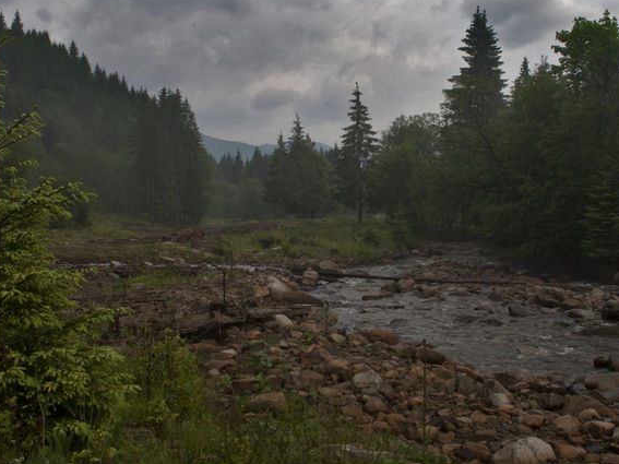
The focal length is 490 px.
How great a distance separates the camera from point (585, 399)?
723 cm

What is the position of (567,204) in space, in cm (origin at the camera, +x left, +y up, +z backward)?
(-1405, 149, -2500)

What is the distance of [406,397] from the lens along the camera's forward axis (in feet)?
25.6

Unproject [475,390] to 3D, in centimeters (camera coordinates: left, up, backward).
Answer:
(-285, -271, -812)

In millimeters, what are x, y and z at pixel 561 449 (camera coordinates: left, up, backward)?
(-3133, -2699, -5765)

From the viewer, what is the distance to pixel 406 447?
564 cm

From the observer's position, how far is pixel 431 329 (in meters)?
13.5

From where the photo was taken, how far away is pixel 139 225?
60223mm

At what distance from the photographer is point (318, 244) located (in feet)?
117

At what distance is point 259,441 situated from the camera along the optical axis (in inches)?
199

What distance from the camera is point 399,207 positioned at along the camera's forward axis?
1901 inches

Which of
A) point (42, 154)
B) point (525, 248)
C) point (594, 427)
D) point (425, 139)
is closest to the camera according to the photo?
point (594, 427)

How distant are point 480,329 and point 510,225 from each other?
16.0 metres

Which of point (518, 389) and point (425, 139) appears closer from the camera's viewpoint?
point (518, 389)

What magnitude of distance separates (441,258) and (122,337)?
88.5ft

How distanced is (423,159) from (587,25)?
81.3ft

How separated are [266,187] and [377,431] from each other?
66.2 metres

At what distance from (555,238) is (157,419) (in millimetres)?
24388

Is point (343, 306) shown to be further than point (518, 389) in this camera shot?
Yes

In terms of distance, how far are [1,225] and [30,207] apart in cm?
29

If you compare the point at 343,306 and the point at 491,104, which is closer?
the point at 343,306

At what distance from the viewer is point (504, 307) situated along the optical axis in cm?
1616

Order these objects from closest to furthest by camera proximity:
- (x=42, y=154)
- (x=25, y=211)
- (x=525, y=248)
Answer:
(x=25, y=211), (x=525, y=248), (x=42, y=154)
